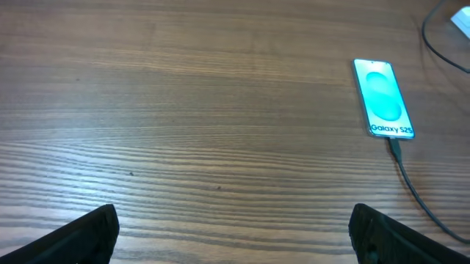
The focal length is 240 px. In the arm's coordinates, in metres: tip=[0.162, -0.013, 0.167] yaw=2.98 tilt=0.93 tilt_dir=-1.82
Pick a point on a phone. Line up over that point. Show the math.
Phone: at (389, 122)
Where the gripper would land: (214, 238)
Error right in the picture ≈ 0.254 m
Error up in the picture ≈ 0.164 m
Picture right, in the arm's axes = (cos(yaw), sin(yaw)) = (cos(2.98), sin(2.98)) = (-0.987, 0.161)
Picture up, in the arm's axes = (-sin(yaw), cos(yaw)) = (-0.161, -0.987)
Move = error right × picture right + error up × picture up = 0.254 × (-0.987, 0.161) + 0.164 × (-0.161, -0.987) = (-0.277, -0.121) m
New position = tip + move = (0.162, -0.013) + (-0.277, -0.121) = (-0.115, -0.134) m
Length of the move = √((-0.277)² + (-0.121)²) = 0.302 m
Lined up before moving (within 0.02 m)? 0.302 ≥ 0.02, so no
